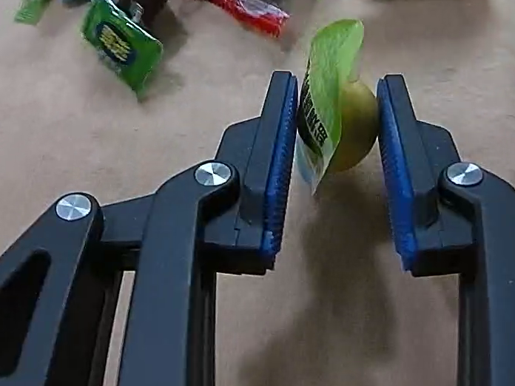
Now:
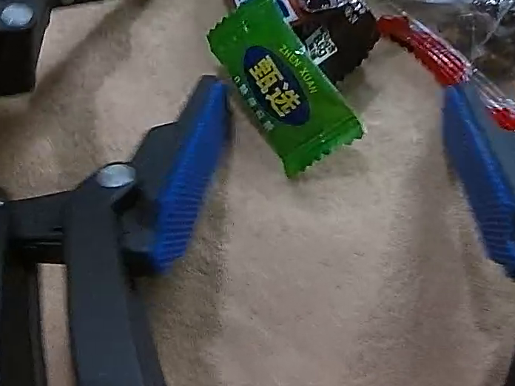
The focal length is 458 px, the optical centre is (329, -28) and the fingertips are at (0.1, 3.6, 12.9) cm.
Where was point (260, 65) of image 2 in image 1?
[103, 32]
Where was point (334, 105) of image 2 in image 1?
[147, 42]
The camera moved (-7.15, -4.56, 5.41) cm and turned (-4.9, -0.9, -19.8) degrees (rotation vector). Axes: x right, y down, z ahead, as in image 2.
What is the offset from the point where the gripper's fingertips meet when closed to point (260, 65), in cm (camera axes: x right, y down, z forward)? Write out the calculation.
Match in image 1: (103, 32)
Lens distortion: too large to triangulate
Depth ≈ 11.6 cm
Right of the camera = (x - centre x) × depth / focal length = (260 - 329) × 11.6 / 458 = -1.7 cm
Down from the camera = (y - centre y) × depth / focal length = (65 - (-28)) × 11.6 / 458 = 2.4 cm
Offset = (right, down, depth) - fingertips = (-1.7, 2.4, 11.6) - (0.1, 3.6, 12.9) = (-1.8, -1.2, -1.3) cm
Would the fingertips close on that exact spot? maybe
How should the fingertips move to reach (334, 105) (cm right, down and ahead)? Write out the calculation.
Match in image 1: (147, 42)
Lens distortion: too large to triangulate
Depth ≈ 11.0 cm
Right of the camera = (x - centre x) × depth / focal length = (334 - 329) × 11.0 / 458 = 0.1 cm
Down from the camera = (y - centre y) × depth / focal length = (105 - (-28)) × 11.0 / 458 = 3.2 cm
Offset = (right, down, depth) - fingertips = (0.1, 3.2, 11.0) - (0.1, 3.6, 12.9) = (0.0, -0.4, -1.9) cm
Would the fingertips close on that exact spot? yes
